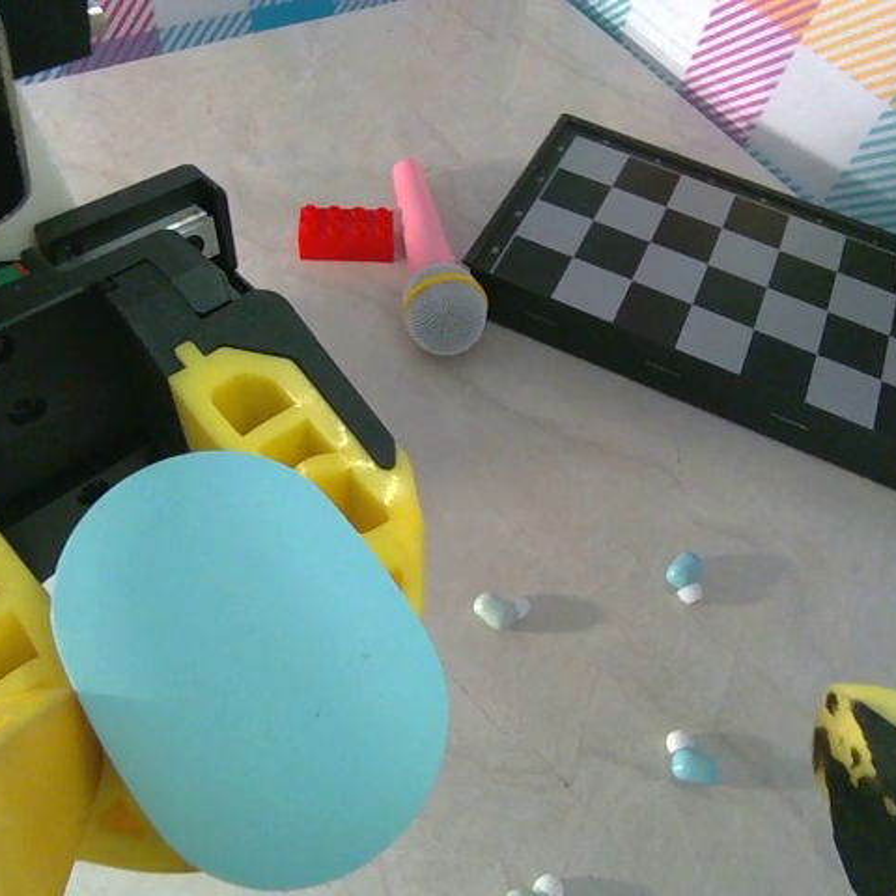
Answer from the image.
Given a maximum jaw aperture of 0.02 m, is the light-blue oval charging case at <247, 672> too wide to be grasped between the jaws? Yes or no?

Yes

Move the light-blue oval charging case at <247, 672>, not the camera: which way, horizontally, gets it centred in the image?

Right

